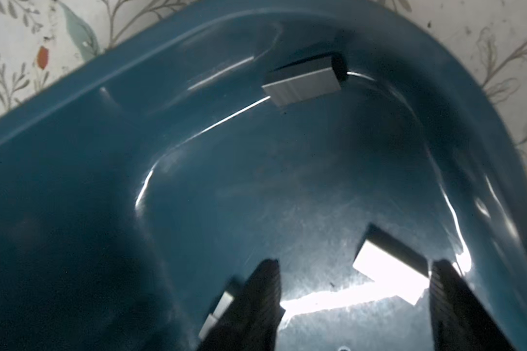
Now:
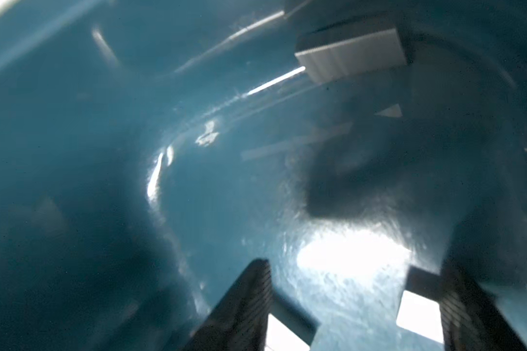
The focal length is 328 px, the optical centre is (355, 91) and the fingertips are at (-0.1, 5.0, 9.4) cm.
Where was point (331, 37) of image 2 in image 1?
[288, 73]
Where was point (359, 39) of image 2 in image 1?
[308, 75]
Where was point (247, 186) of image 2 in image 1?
[222, 196]
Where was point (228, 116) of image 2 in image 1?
[206, 138]
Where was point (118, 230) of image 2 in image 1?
[107, 244]
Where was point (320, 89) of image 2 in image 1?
[279, 113]
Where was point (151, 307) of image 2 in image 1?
[131, 316]
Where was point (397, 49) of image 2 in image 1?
[334, 80]
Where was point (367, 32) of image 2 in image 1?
[313, 69]
